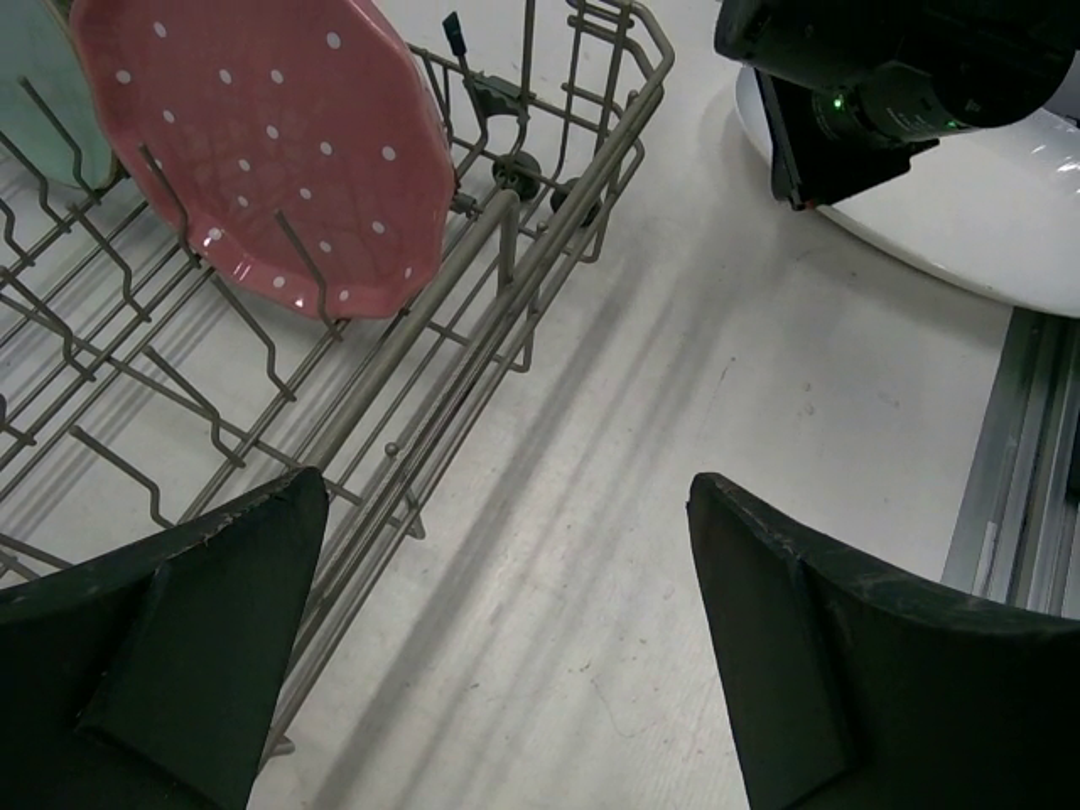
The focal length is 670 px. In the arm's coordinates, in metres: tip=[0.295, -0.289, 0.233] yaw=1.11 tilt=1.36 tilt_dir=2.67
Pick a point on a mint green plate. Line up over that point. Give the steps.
Mint green plate: pixel (36, 46)
Where the gripper would land: (499, 636)
Error right in the image ≈ -0.237 m
Error up in the image ≈ 0.256 m
Image right, in the arm's axes = (cos(yaw), sin(yaw)) = (cos(1.11), sin(1.11)) = (0.445, 0.896)
Image up, in the arm's axes = (-sin(yaw), cos(yaw)) = (-0.896, 0.445)
Move = error right × image right + error up × image up = -0.237 × (0.445, 0.896) + 0.256 × (-0.896, 0.445) = (-0.335, -0.098) m
Goal = tip + move = (0.295, -0.289) + (-0.335, -0.098) = (-0.040, -0.387) m
Length of the move = √((-0.335)² + (-0.098)²) = 0.349 m
Lined up already (within 0.02 m)? 0.349 ≥ 0.02, so no
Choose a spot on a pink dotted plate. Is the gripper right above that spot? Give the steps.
Pink dotted plate: pixel (291, 108)
Where the gripper would land: (499, 636)
Error right in the image ≈ -0.102 m
Error up in the image ≈ 0.210 m
Image right, in the arm's axes = (cos(yaw), sin(yaw)) = (cos(1.11), sin(1.11)) = (0.445, 0.896)
Image up, in the arm's axes = (-sin(yaw), cos(yaw)) = (-0.896, 0.445)
Move = error right × image right + error up × image up = -0.102 × (0.445, 0.896) + 0.210 × (-0.896, 0.445) = (-0.234, 0.002) m
Goal = tip + move = (0.295, -0.289) + (-0.234, 0.002) = (0.061, -0.287) m
Length of the move = √((-0.234)² + 0.002²) = 0.234 m
Lined up (within 0.02 m)? 0.234 ≥ 0.02, so no
